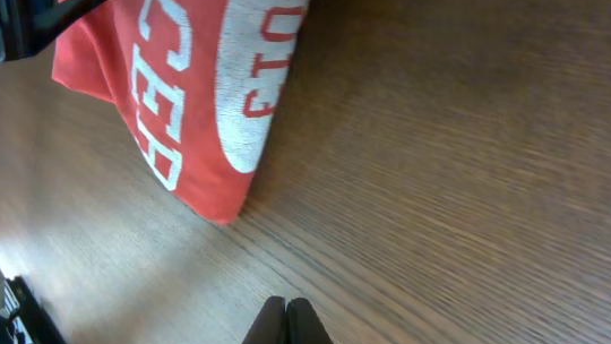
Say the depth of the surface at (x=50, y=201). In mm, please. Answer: Roughly 478 millimetres.
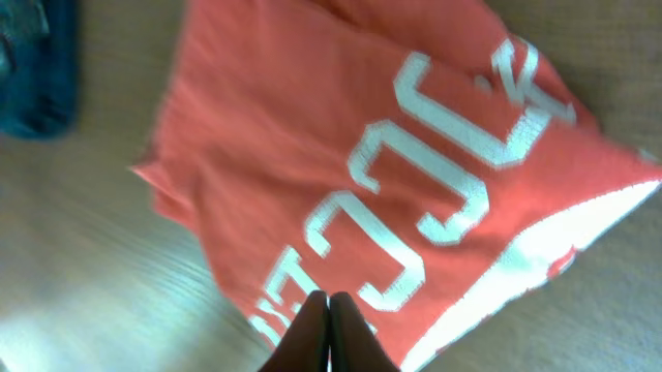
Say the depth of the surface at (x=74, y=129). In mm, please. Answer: Roughly 350 millimetres.
